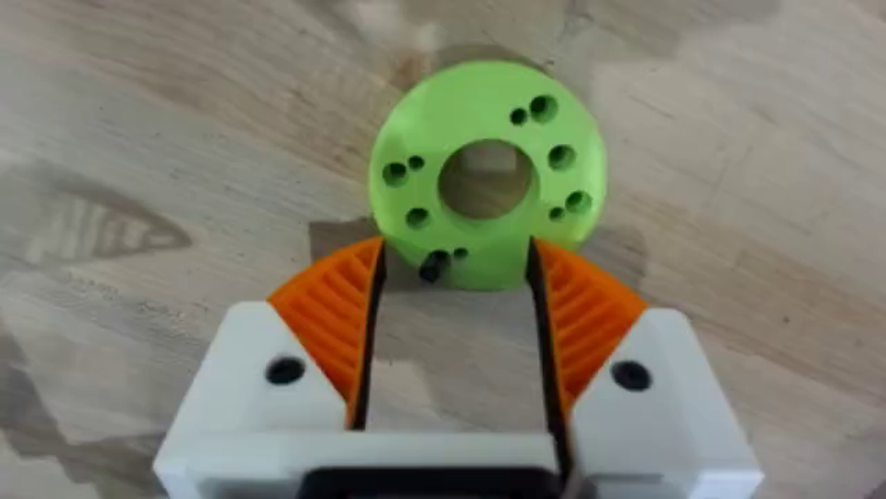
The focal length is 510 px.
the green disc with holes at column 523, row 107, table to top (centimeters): 2.2
